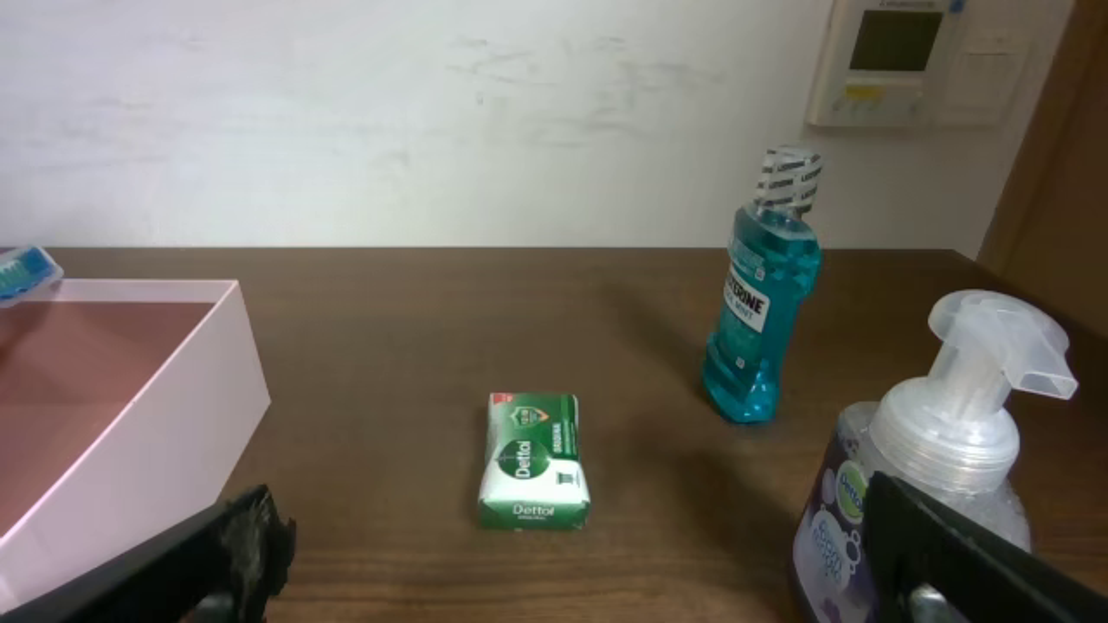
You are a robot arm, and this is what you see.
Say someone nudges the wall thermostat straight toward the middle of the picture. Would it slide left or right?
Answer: Left.
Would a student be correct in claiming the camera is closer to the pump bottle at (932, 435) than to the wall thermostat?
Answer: Yes.
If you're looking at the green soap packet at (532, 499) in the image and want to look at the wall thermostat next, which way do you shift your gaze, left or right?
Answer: Right.
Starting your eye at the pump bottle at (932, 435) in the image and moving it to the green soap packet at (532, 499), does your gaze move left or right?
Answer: Left.
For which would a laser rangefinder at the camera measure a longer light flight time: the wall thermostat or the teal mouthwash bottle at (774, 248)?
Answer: The wall thermostat.
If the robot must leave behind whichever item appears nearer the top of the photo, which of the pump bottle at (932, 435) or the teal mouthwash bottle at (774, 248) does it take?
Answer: The pump bottle.
